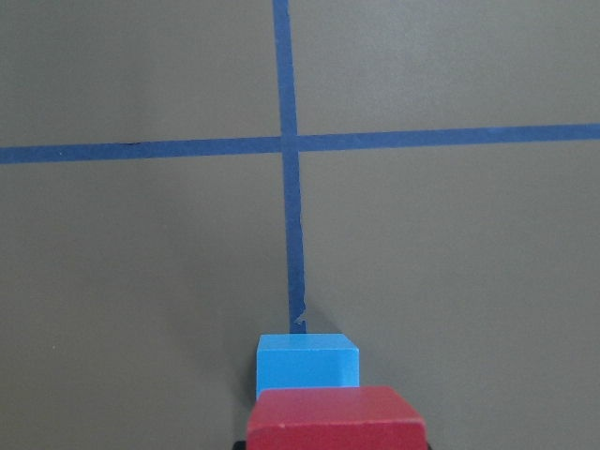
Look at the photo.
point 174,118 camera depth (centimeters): 26.2
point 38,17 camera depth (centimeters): 26.5
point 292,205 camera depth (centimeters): 25.9
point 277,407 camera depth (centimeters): 15.1
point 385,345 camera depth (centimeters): 25.4
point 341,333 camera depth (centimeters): 25.4
